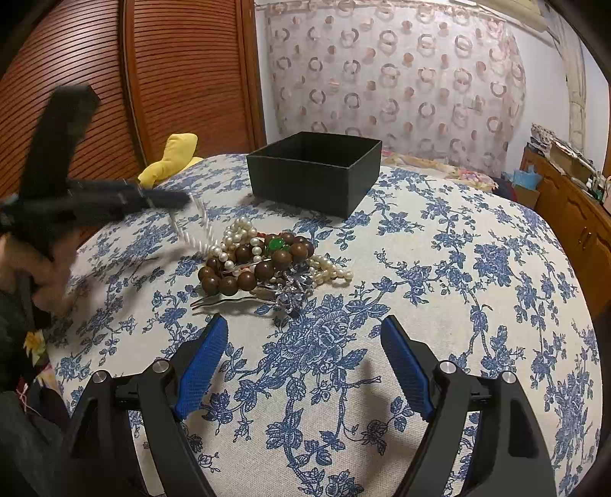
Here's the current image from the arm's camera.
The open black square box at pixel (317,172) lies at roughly 21.9 cm from the camera.
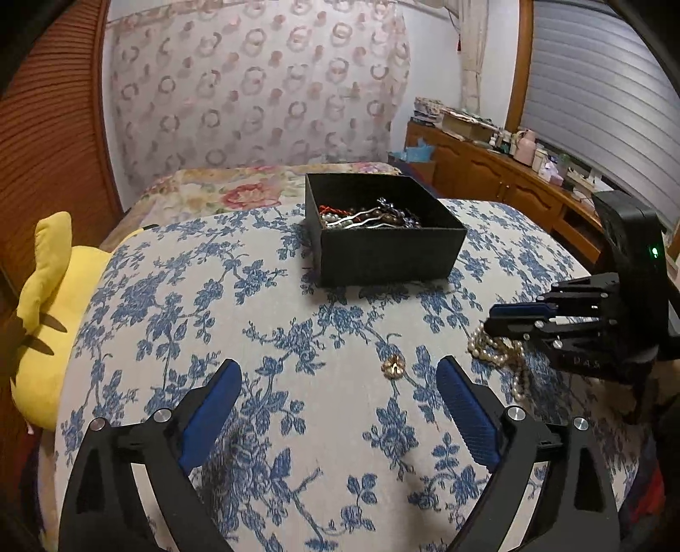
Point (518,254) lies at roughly 29.6 cm from the camera.
